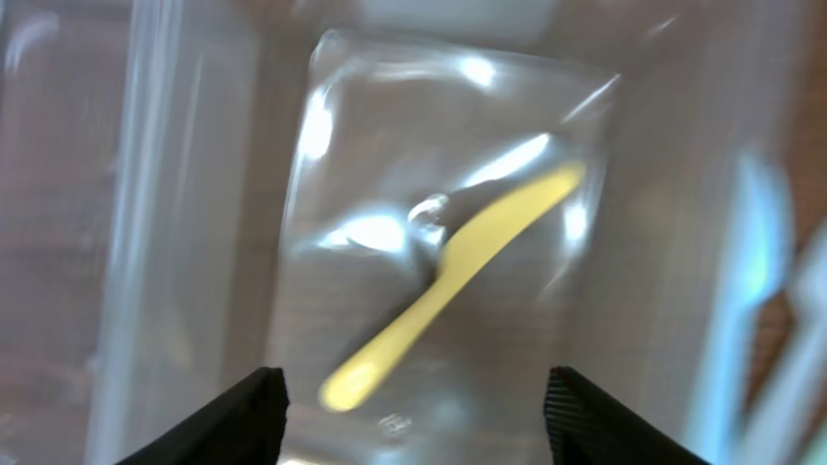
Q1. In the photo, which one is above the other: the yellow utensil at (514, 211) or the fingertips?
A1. The yellow utensil at (514, 211)

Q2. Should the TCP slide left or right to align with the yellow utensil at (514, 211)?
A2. Right

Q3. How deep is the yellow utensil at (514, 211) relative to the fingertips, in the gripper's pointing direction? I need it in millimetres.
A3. Approximately 133 mm

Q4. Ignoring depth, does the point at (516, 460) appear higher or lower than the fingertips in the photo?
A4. Lower

